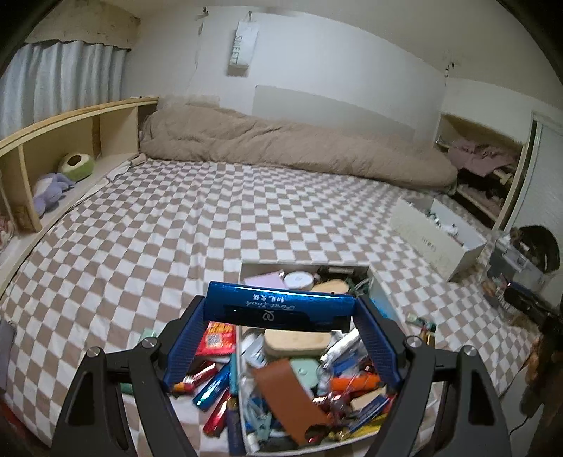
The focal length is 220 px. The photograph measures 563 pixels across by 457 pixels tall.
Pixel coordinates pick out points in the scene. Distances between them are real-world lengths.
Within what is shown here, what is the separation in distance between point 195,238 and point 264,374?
0.372 metres

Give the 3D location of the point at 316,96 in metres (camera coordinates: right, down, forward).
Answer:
(0.223, -0.879, 1.089)

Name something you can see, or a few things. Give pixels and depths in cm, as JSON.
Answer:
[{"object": "white container", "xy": [243, 404], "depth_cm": 19.0}, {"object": "checkered bedspread", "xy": [176, 229], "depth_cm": 50.7}, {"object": "blue case", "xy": [280, 308], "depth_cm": 10.2}]

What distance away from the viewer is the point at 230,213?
615mm

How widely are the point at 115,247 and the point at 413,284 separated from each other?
28.56 inches

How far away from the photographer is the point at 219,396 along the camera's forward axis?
226mm

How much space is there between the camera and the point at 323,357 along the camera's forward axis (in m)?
0.260

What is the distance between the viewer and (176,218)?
0.543m

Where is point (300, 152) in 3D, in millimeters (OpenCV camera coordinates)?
(104, -443, 1006)

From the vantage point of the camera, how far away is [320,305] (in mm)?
103

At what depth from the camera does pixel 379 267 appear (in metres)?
0.509

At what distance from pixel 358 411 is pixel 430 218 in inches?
28.83

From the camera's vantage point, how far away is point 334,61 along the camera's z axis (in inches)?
37.40

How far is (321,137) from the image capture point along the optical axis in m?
1.046

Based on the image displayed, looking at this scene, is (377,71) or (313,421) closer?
(313,421)

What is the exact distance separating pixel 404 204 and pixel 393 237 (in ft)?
0.389

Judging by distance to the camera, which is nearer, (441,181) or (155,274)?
(155,274)

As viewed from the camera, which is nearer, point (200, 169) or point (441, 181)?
point (200, 169)
